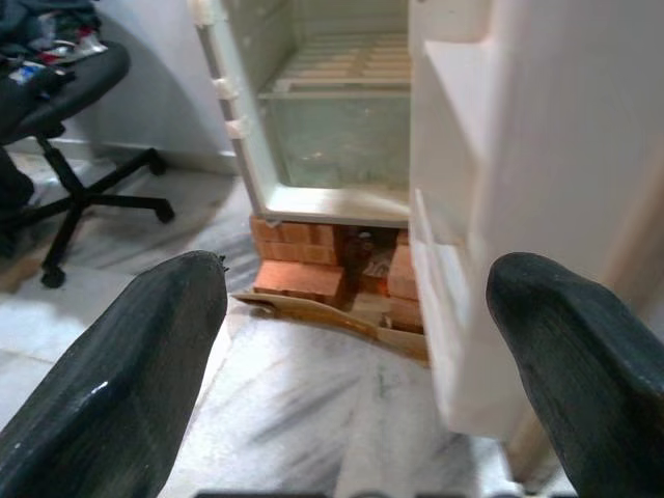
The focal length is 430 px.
> Give me the longest visible dimension of the brown box at column 316, row 282.
1. 0.209 meters
2. 0.132 meters
1. 0.209 meters
> Estimate depth: the brown box at column 316, row 282.
1. 0.986 meters
2. 2.007 meters
1. 0.986 meters
